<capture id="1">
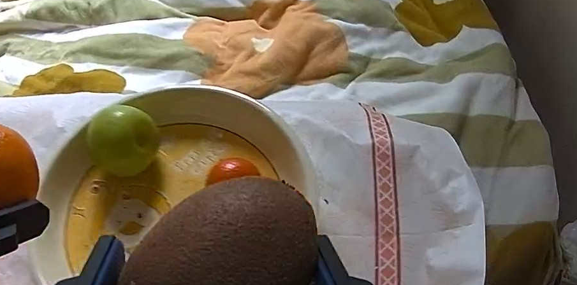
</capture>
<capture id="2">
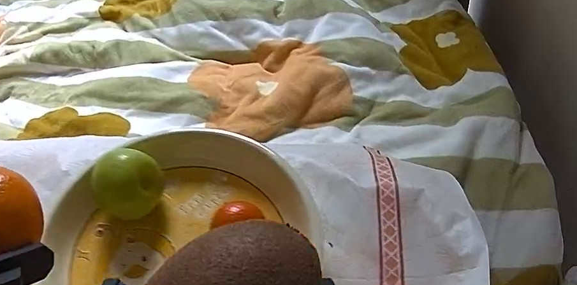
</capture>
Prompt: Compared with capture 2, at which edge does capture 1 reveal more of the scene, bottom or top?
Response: bottom

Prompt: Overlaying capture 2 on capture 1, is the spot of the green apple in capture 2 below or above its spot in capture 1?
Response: below

